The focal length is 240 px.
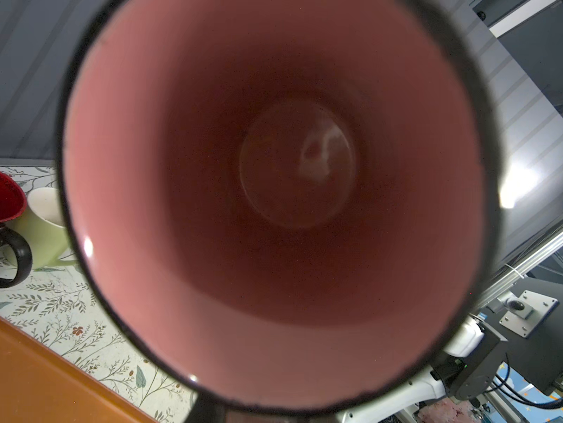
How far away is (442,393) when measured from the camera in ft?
1.306

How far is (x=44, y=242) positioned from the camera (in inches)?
12.24

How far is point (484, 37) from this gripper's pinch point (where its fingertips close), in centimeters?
81.7

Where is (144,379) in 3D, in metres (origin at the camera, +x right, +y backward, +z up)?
(-0.224, -0.364, -0.255)

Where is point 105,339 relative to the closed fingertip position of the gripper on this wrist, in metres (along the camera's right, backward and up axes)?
(-0.275, -0.264, -0.142)

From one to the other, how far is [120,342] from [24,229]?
0.709 ft

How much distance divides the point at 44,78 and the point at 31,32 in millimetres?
84

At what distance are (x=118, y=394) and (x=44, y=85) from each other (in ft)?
1.736

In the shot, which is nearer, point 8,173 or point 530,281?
point 8,173

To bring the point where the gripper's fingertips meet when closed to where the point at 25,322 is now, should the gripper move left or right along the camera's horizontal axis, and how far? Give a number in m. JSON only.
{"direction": "left", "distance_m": 0.338}

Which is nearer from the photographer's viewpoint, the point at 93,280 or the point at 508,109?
the point at 93,280

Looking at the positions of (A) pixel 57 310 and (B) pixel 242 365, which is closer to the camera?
(B) pixel 242 365

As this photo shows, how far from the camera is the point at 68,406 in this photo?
26.8cm

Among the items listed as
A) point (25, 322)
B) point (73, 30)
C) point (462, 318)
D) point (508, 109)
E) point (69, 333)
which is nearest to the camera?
point (462, 318)

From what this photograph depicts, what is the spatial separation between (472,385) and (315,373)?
47.7 cm

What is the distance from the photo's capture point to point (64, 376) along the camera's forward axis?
0.283 metres

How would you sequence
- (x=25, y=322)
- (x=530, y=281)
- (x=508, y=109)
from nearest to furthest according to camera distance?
1. (x=25, y=322)
2. (x=508, y=109)
3. (x=530, y=281)

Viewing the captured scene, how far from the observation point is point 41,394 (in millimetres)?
256

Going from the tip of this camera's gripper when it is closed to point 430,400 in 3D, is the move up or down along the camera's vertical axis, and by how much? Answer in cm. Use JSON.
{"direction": "down", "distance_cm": 24.3}

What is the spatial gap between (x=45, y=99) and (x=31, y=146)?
0.390ft

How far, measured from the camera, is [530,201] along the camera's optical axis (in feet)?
2.202

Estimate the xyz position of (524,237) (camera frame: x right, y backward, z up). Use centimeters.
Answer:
(63.6, -69.0, -6.5)

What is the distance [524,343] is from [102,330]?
36.69 inches

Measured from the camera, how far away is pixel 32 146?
480mm

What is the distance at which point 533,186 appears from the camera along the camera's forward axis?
66.4cm

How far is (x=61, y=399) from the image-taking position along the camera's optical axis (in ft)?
0.875

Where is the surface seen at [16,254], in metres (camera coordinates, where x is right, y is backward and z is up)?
(-0.312, -0.250, -0.047)
